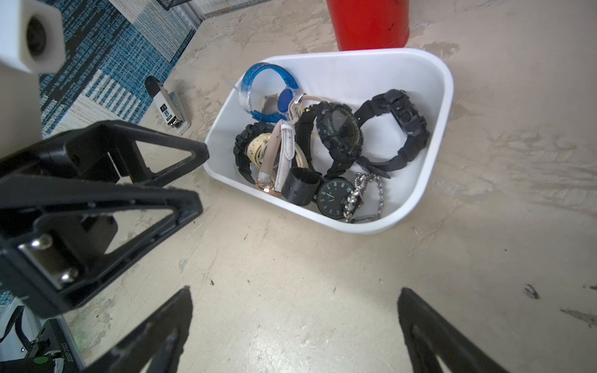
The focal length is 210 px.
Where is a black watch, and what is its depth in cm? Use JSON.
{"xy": [339, 128], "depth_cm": 19.6}
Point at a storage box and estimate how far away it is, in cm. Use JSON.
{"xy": [345, 76], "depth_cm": 24.2}
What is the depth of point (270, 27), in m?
0.444
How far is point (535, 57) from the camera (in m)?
0.206
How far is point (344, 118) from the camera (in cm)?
20.3
